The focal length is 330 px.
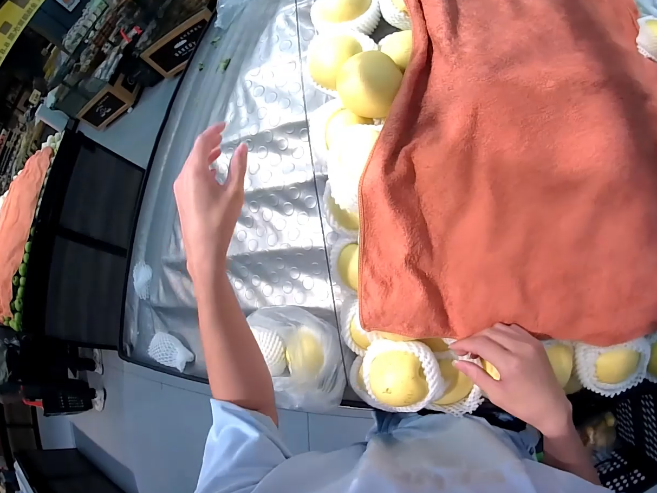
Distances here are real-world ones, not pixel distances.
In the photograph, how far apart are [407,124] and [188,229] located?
0.247m

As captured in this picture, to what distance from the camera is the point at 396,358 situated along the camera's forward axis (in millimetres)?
378

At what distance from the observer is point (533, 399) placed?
0.264 metres

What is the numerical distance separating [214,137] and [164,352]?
23.34 inches

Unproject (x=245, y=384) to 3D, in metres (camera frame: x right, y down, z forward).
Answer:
(-0.099, 0.155, 0.348)

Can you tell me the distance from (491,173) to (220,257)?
28.1 centimetres

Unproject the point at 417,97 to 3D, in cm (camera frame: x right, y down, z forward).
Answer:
(9.3, -16.5, 33.0)

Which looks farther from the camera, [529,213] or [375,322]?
[375,322]

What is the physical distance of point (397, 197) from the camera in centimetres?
33.2

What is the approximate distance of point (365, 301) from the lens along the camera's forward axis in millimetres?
372

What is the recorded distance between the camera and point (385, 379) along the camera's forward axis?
1.223ft

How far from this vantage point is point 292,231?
56.6 centimetres

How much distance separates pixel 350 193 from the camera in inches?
14.47

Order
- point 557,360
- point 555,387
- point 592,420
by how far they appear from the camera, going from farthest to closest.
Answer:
point 592,420 → point 557,360 → point 555,387

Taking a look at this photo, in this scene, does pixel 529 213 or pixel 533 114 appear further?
pixel 529 213

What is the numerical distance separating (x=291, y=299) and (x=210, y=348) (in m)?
0.260

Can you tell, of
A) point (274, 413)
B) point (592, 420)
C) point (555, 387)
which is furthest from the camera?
point (592, 420)

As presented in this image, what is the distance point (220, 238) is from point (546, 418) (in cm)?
37.9

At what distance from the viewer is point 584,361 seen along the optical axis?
0.982 ft

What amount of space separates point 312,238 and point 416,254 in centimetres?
23.6

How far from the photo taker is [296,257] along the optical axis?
1.890ft

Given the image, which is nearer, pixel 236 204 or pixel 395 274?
pixel 236 204

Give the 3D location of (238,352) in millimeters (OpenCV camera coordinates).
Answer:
(-101, 113, 340)
